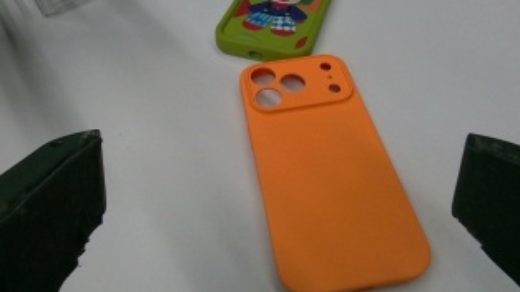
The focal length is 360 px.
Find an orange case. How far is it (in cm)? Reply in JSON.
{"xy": [349, 239], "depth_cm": 17.9}
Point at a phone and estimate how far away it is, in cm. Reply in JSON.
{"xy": [268, 29], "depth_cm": 28.1}
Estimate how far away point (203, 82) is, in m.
0.267
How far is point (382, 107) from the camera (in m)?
0.242
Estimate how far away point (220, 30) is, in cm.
28.1
